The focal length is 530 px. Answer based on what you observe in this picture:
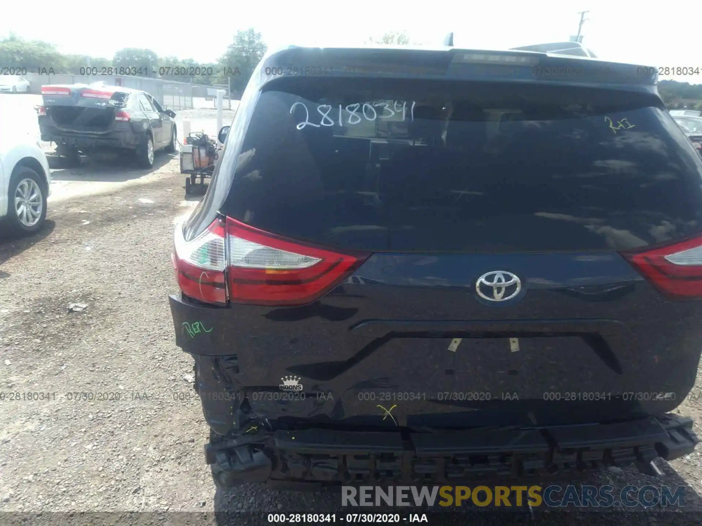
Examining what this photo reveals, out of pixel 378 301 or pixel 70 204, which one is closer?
pixel 378 301

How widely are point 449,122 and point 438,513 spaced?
1785 mm

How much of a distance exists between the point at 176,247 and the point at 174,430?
146cm

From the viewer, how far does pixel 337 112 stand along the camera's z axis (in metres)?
1.89

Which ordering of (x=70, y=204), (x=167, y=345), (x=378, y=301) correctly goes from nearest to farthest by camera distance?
(x=378, y=301)
(x=167, y=345)
(x=70, y=204)

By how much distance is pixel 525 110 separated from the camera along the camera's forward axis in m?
1.94

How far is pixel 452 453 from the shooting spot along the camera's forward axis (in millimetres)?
1887

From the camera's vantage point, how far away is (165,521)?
95.3 inches

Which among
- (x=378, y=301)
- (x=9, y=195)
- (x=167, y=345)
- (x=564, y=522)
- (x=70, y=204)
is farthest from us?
(x=70, y=204)

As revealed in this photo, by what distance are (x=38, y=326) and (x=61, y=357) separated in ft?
2.06

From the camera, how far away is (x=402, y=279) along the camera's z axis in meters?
1.78

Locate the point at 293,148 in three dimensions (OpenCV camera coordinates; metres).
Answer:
(-0.20, -0.40, 1.87)

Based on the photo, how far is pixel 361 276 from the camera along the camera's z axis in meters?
1.78

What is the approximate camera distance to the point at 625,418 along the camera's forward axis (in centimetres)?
207

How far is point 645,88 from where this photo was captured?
2018 mm

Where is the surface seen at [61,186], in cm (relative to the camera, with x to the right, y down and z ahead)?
(-544, -144, 1003)

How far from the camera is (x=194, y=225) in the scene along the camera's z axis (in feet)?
6.88

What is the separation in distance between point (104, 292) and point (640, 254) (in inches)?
182

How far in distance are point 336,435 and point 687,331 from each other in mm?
1350

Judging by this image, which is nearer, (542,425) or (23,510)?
(542,425)

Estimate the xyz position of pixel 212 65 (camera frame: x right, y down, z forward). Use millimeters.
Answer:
(-12846, -18262, 49500)

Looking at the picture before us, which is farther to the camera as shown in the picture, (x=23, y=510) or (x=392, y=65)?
(x=23, y=510)

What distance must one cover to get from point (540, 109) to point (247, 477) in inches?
67.4
